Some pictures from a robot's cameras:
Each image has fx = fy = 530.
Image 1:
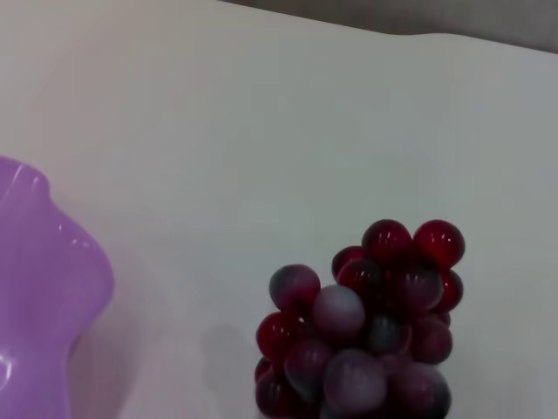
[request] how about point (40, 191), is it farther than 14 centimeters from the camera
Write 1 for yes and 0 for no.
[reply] 1
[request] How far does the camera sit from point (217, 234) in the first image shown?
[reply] 28.7 centimeters.
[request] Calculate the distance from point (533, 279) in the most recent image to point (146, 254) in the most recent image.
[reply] 20.1 centimeters.
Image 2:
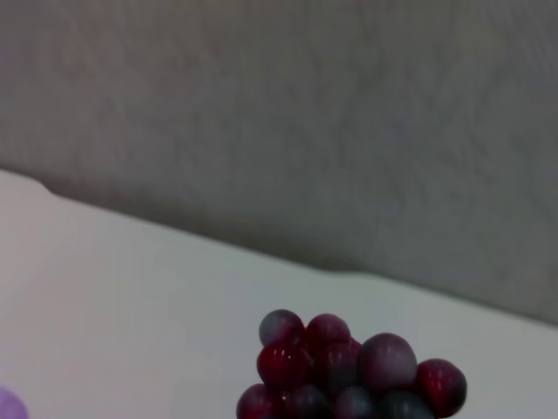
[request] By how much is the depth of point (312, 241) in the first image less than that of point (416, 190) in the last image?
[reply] 22.1 centimeters.
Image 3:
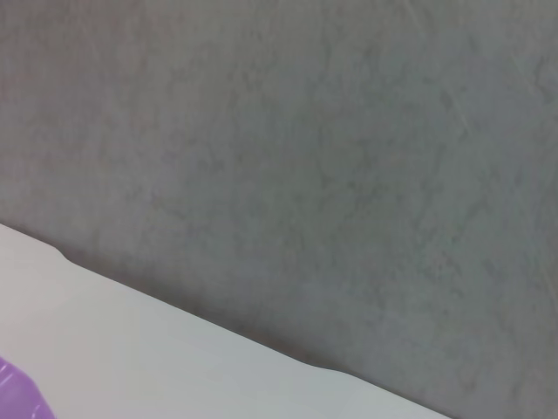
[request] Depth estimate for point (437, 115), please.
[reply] 53.5 centimeters.
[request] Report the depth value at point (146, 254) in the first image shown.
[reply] 27.5 centimeters.
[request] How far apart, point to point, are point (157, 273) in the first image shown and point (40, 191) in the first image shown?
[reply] 6.9 centimeters.
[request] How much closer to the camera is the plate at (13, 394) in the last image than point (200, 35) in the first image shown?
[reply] 17.4 centimeters.
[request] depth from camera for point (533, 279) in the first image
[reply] 27.8 centimeters.
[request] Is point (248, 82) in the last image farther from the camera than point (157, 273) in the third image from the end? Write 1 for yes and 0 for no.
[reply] 1
